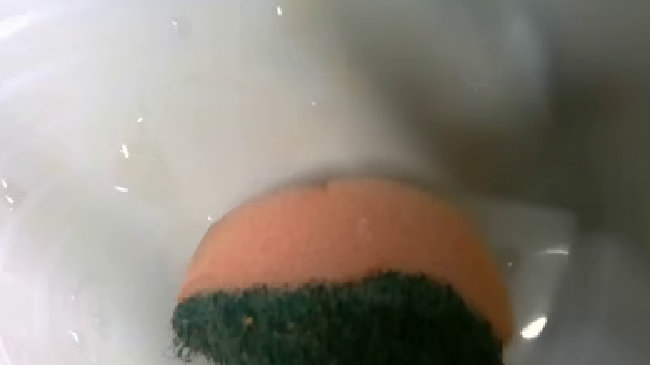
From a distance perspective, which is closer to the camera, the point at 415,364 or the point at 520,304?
the point at 415,364

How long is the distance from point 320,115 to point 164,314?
43 millimetres

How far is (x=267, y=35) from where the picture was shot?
0.083 metres

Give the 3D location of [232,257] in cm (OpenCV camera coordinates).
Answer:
(-1.2, 1.0, 7.3)

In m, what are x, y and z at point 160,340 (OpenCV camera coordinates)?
(-0.028, 0.027, 0.097)

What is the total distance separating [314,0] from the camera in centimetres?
8.2

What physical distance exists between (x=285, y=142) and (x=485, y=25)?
0.037m

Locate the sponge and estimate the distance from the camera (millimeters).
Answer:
[345, 270], 64 millimeters

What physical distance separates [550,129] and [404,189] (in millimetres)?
29

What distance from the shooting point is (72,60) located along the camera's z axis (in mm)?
81

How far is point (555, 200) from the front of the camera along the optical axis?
0.099 meters

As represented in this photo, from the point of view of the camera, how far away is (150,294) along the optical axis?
0.094 metres

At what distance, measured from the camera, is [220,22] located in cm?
8.2

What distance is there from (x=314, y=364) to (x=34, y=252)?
0.054 m

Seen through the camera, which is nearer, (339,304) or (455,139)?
(339,304)

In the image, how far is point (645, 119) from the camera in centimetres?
8.7

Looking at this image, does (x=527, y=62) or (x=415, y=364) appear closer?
(x=415, y=364)

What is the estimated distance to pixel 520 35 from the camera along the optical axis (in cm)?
8.6
